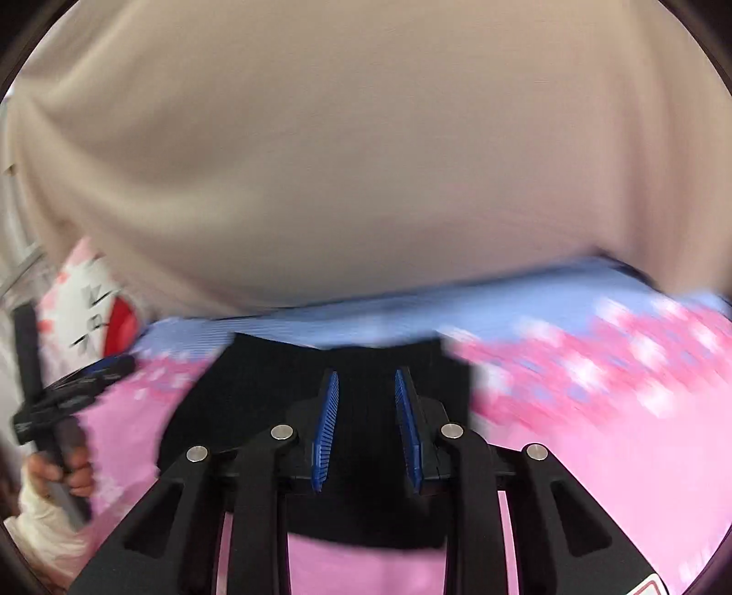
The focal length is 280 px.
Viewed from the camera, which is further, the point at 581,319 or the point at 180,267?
the point at 180,267

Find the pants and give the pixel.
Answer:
(366, 412)

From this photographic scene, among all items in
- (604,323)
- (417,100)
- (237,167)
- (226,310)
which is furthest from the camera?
(226,310)

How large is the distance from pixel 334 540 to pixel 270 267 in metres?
0.27

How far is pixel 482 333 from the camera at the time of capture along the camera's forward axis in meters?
0.29

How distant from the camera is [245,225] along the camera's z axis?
0.24 meters

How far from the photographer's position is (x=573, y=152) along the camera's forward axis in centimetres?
15.6

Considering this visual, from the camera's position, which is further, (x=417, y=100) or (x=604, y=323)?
(x=604, y=323)

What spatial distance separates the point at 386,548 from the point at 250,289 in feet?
1.07

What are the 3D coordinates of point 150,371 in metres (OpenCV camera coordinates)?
(-0.469, 0.137, 0.475)

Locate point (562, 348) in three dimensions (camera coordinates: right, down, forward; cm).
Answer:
(20.0, 4.1, 23.8)

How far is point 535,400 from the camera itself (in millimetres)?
215

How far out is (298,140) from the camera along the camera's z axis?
0.18 metres

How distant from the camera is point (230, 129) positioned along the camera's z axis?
170mm

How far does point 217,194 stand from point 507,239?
0.887ft

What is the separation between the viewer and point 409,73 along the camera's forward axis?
0.14 m

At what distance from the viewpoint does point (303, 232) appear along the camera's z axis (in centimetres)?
24.3

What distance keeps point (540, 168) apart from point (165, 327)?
0.81 m
